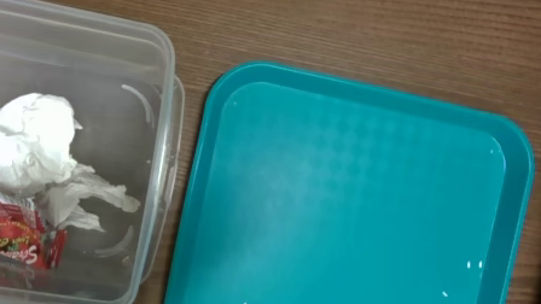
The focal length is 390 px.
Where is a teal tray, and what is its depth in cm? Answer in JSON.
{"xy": [361, 181], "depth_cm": 35.7}
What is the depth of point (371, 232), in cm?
35.9
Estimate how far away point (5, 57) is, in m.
0.329
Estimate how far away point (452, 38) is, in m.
0.361
